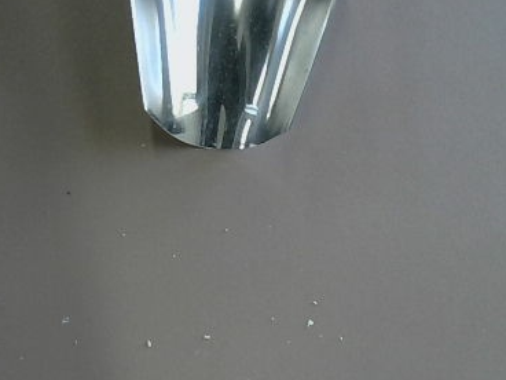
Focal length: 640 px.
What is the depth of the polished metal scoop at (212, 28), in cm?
28.2
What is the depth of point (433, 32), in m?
0.313
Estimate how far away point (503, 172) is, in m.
0.320
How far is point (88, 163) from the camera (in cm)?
31.1
